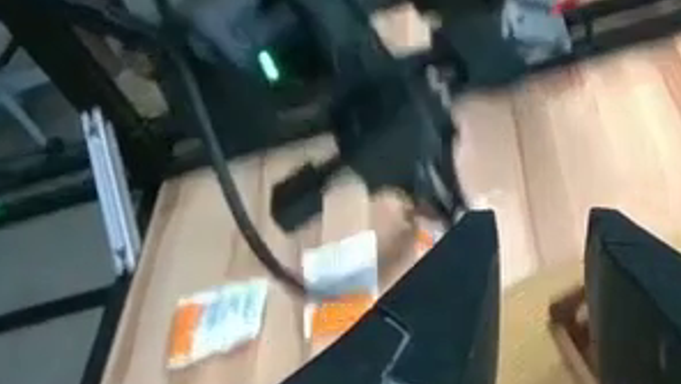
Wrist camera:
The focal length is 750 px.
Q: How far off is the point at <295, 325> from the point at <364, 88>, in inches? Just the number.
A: 10.1
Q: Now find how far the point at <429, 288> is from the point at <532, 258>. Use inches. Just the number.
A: 20.0
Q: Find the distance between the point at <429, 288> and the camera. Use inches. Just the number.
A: 3.2
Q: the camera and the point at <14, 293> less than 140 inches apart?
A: Yes.
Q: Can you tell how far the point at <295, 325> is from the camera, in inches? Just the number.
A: 24.7
